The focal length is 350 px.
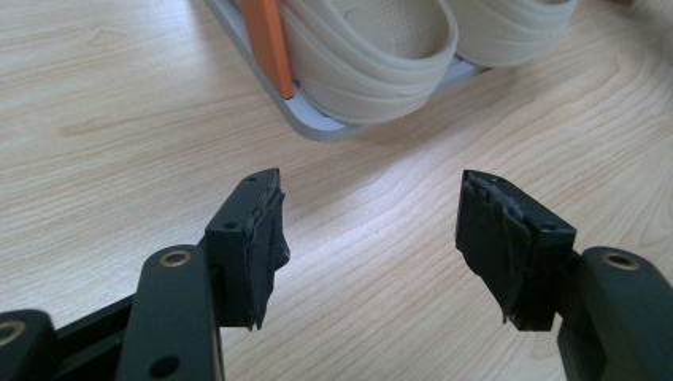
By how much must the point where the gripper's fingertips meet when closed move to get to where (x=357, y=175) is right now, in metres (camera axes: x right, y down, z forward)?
(0.003, -0.011, 0.094)

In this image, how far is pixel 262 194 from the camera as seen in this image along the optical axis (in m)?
0.088

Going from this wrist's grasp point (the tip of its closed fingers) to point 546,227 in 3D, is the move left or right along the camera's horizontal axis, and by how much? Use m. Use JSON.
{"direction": "right", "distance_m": 0.035}

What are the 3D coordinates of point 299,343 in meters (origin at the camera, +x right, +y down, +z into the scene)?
(-0.017, 0.070, 0.158)

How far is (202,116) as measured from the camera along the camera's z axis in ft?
0.648

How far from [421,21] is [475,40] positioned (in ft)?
0.205

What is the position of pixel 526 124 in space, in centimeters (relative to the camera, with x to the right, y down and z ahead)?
(14.4, -5.0, 26.0)

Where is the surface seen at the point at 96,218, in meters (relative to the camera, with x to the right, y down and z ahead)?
(-0.113, 0.013, 0.161)

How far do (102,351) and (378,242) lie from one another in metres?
0.145

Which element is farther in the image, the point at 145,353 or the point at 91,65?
the point at 91,65

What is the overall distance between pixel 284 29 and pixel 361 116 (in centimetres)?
6.3

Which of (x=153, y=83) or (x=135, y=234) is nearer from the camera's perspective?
(x=135, y=234)

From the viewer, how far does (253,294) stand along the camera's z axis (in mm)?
77

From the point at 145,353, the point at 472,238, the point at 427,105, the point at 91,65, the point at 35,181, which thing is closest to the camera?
the point at 145,353

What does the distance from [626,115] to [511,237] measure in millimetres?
312

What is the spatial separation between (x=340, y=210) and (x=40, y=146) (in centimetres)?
15.4

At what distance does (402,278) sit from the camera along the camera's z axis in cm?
18.4

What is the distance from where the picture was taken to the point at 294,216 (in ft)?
0.606

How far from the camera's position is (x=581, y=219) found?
0.762 feet

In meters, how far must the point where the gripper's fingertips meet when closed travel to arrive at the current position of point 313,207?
0.082

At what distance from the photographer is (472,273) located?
195 mm

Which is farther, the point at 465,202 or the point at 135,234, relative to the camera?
the point at 135,234

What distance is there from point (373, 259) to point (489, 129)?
138 millimetres

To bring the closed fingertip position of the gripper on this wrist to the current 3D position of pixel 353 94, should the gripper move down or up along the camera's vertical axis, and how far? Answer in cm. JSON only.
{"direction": "up", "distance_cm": 5.2}

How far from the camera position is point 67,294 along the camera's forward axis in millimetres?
145

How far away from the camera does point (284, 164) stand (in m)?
0.197

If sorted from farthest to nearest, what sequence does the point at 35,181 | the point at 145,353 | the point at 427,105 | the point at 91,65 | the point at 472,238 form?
the point at 427,105
the point at 91,65
the point at 35,181
the point at 472,238
the point at 145,353
